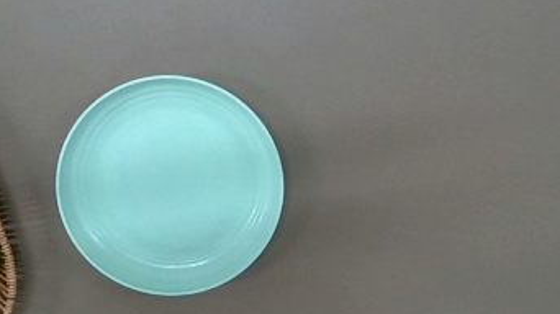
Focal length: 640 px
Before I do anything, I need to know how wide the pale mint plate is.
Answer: I'd put it at 196mm.
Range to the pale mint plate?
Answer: It's roughly 572mm from the lens.
